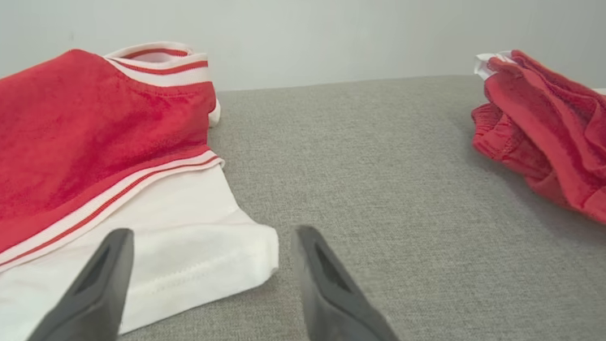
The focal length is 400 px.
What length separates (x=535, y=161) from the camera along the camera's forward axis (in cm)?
26.3

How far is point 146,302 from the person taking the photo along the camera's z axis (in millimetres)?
162

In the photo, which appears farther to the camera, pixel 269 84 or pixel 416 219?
pixel 269 84

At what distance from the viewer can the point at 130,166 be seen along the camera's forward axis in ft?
0.779

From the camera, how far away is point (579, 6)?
63.3cm

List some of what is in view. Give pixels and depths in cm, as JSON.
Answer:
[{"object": "white sleeve", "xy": [192, 255], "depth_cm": 17.5}]

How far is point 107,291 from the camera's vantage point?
8.1cm

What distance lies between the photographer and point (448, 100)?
39.7cm

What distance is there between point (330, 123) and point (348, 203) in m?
0.109

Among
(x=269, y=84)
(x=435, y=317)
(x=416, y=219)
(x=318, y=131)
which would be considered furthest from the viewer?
(x=269, y=84)

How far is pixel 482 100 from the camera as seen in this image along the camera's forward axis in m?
0.402

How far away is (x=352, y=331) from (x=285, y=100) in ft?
1.068

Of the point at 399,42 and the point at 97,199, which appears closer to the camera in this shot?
the point at 97,199

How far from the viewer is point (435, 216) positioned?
0.783ft

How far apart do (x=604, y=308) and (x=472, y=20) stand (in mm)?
501

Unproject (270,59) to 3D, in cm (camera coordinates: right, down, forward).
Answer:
(-4.7, -15.2, 57.8)

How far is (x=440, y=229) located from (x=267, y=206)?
95mm

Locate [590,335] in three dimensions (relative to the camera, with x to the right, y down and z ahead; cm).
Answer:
(12.2, 7.1, 18.1)
